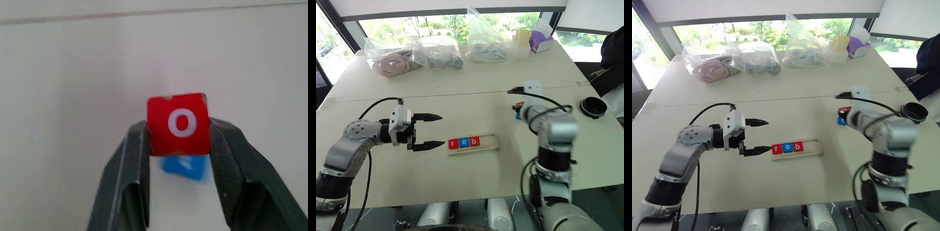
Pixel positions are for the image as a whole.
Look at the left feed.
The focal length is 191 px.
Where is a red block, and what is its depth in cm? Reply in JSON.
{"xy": [179, 124], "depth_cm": 9.7}
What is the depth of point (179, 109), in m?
0.10
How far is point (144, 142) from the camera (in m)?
0.08
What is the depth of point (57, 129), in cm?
13.8
